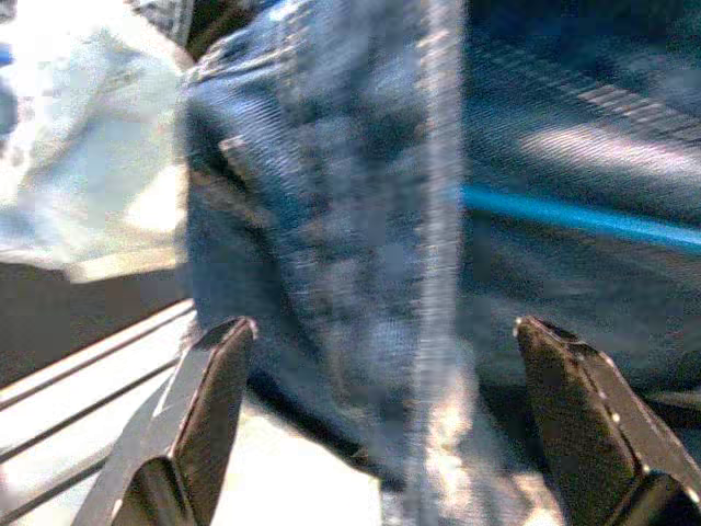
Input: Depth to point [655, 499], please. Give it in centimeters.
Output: 7 cm
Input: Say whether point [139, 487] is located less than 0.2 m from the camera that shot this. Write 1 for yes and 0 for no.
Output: 1
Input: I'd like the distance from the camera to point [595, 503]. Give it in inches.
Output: 3 in
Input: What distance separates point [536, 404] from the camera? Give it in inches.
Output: 4 in
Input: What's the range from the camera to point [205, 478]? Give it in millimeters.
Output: 75 mm
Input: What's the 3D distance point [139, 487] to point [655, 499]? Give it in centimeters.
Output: 8 cm
